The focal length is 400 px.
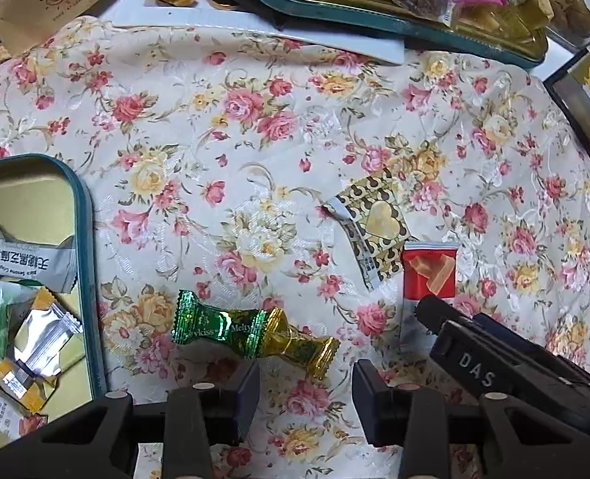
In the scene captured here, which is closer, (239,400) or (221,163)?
(239,400)

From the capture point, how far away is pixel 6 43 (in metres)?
0.227

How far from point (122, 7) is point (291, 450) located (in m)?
0.353

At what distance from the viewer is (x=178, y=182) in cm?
26.0

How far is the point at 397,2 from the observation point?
24.7 centimetres

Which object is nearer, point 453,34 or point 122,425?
point 122,425

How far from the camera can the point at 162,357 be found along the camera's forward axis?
0.241 m

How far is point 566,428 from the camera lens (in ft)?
0.218

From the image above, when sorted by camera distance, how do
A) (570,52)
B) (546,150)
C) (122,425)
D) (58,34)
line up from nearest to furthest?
1. (122,425)
2. (58,34)
3. (546,150)
4. (570,52)

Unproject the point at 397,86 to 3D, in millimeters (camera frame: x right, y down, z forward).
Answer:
(79, -122, 293)

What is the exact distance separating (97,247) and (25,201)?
67 millimetres

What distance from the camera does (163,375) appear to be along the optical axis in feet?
0.783

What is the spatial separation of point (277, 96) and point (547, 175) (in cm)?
25.7

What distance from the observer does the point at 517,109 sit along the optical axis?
12.59 inches

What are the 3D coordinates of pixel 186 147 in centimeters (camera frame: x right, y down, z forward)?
(-7.4, -6.4, 26.3)

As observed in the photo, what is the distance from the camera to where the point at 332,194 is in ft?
0.914

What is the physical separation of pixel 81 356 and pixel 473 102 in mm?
352
